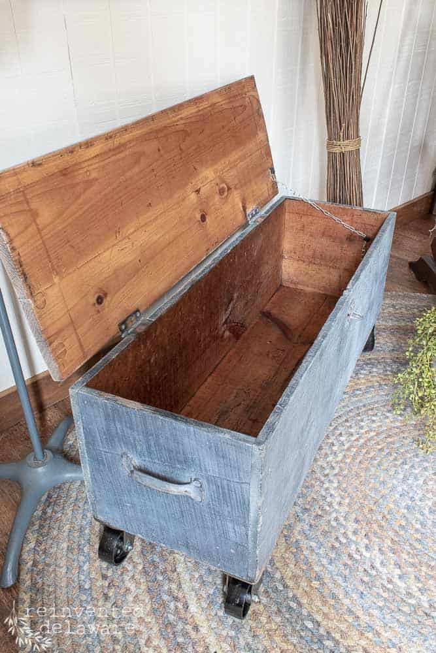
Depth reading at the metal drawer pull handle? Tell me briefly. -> Roughly 1.66 m.
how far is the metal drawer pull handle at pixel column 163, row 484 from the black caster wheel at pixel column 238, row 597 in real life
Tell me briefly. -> Around 0.31 m.
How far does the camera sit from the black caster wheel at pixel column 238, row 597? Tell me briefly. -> That's 1.80 m.
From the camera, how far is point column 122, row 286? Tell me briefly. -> Maybe 1.88 m.
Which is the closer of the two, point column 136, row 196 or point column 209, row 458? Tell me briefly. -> It looks like point column 209, row 458 is nearer.
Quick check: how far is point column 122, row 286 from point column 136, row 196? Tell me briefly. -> They're about 0.19 m apart.
